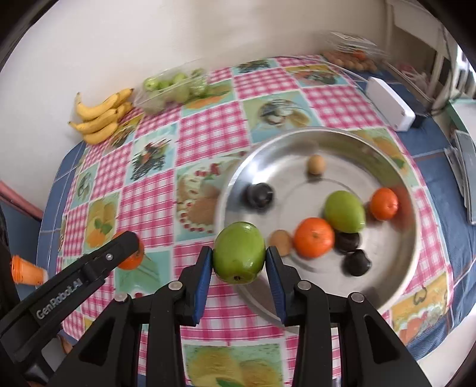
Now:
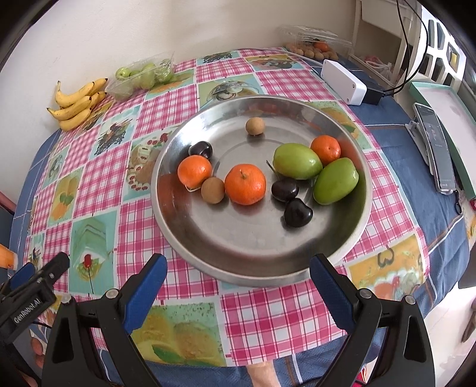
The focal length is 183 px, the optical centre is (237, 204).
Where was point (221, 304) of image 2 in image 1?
[286, 344]
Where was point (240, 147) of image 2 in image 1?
[302, 188]
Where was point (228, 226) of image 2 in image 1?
hidden
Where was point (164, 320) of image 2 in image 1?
[230, 358]
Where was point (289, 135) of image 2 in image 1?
[348, 174]
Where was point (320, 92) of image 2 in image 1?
[369, 115]
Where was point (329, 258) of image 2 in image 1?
[381, 308]
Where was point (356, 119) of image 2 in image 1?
[405, 151]
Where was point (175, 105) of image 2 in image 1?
[219, 127]
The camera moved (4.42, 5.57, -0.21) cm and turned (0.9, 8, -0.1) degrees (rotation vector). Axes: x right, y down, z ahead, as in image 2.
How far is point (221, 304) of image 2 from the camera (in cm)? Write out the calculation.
In image 1: (286, 344)
Lens distortion: too large to triangulate
Depth ≈ 14.9 cm
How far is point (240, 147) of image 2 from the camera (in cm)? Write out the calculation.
In image 1: (302, 188)
Lens distortion: small
Corrected for the turn = (302, 188) rotated by (-0.9, -8, 0.1) degrees = (274, 192)
Parallax in y = 192 − 147 = 45 px
Pixels from centre = 192 − 204 = -12 px
Depth = (focal length × move down − pixels from centre × move ahead) / parallax = (183 × 5.57 − (-12) × (-0.21)) / 45 = (1019.31 − 2.52) / 45 = 1016.79 / 45 = 22.6 cm
